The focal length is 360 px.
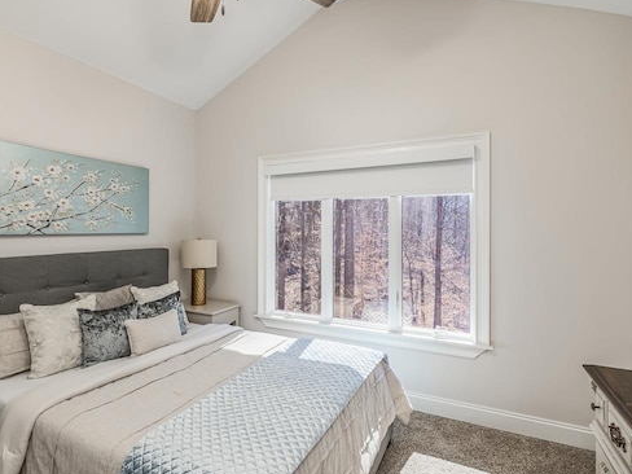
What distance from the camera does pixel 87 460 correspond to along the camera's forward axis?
1294 mm

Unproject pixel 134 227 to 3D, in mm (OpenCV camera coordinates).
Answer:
(-1556, -85, 2918)

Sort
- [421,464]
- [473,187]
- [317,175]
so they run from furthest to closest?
[317,175]
[473,187]
[421,464]

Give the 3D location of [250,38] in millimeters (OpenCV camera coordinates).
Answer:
(-574, -1719, 3003)

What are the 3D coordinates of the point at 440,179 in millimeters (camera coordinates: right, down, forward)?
(899, -424, 2680)

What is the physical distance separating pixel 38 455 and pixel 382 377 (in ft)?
5.72

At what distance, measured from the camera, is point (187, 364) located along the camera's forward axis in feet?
6.73

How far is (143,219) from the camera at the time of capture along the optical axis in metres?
3.00

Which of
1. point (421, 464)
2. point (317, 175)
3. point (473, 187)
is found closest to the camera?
point (421, 464)

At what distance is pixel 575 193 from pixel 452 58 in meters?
1.22

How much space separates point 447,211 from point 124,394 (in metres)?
2.38

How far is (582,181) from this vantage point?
2.37 metres

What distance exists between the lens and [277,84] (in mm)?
3206

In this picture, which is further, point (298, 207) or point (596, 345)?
point (298, 207)

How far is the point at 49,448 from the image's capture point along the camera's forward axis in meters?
1.39

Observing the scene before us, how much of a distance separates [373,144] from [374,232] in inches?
28.0

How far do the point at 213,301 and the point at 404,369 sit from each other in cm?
186

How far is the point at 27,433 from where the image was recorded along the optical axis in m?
1.43

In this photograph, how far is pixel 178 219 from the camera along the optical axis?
11.2 ft

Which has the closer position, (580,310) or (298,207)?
(580,310)

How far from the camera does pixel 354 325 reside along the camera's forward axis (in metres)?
3.08

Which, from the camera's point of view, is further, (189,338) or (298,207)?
(298,207)

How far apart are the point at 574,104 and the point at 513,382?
73.2 inches
